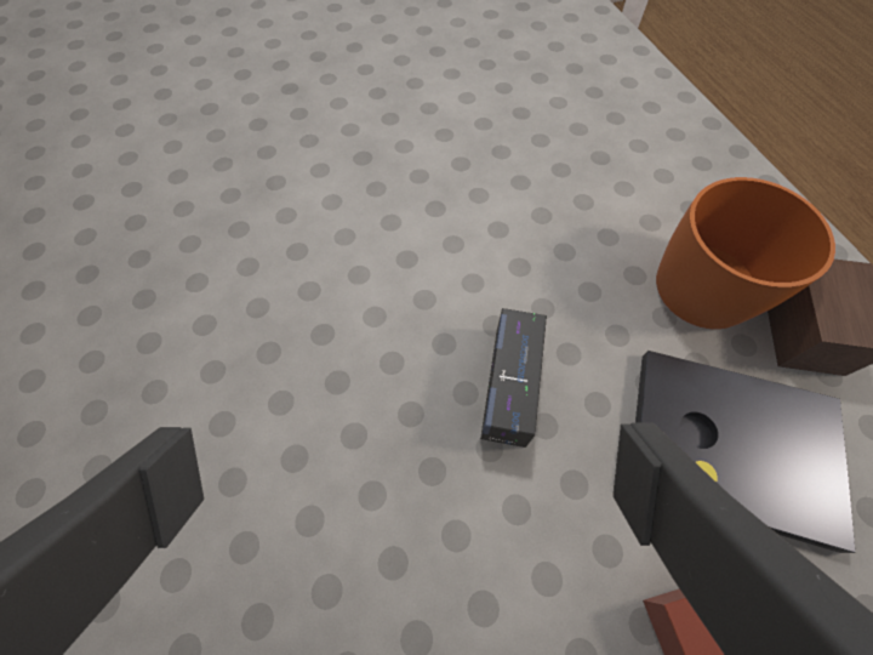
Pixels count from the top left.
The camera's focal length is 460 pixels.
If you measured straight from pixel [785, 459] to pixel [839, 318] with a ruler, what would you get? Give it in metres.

0.102 m

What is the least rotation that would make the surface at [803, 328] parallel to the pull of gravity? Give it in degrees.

0 degrees

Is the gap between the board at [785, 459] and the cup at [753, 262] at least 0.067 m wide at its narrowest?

no

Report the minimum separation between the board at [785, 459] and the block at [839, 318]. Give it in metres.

0.020 m

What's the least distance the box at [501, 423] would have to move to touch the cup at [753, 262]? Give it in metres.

0.102 m

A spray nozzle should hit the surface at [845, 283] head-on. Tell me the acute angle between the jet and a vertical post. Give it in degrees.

0 degrees

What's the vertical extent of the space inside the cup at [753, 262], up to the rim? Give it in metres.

0.067 m

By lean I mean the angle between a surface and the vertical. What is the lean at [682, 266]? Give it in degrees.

4 degrees

